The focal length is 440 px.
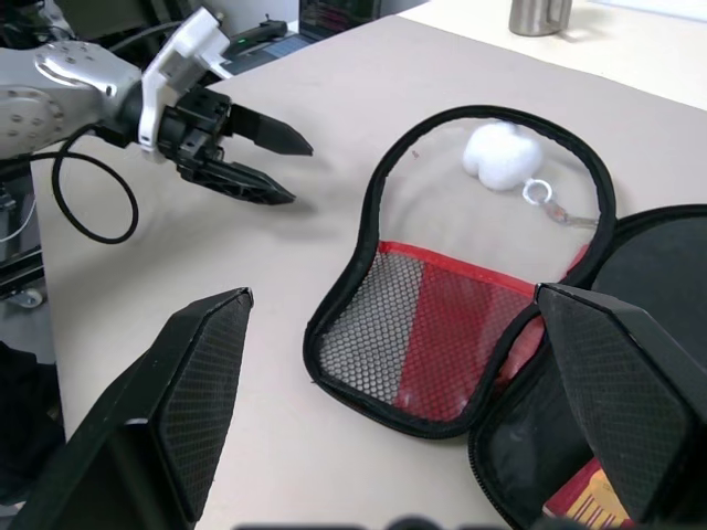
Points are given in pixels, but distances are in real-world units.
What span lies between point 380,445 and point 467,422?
0.165 ft

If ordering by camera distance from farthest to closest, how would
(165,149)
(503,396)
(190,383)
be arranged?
(165,149) → (503,396) → (190,383)

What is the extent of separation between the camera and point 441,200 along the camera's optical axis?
361mm

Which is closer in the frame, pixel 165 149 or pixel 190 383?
pixel 190 383

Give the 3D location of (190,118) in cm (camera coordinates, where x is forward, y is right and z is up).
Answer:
(31.5, -11.4, 10.7)

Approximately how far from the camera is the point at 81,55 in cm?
31.0

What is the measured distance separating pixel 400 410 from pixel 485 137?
22.8cm

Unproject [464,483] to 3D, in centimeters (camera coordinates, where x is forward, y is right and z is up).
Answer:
(22.2, 6.0, -11.1)

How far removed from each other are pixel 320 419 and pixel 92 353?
0.179 m

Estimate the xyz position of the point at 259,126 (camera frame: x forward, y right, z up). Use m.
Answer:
(0.359, -0.073, 0.115)

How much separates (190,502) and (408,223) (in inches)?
11.77

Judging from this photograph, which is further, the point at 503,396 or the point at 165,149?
the point at 165,149

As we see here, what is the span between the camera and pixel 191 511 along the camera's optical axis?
0.068m

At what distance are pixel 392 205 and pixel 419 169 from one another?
5.2 cm

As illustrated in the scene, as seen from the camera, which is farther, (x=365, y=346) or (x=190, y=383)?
(x=365, y=346)

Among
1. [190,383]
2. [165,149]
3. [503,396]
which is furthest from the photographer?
[165,149]

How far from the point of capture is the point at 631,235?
0.954 ft

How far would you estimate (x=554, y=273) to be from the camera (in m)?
0.296

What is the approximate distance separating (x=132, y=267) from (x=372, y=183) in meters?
0.211

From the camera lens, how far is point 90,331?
1.065ft

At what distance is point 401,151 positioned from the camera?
0.373m

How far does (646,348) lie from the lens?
0.225 ft

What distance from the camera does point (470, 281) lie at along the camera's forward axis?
0.946ft
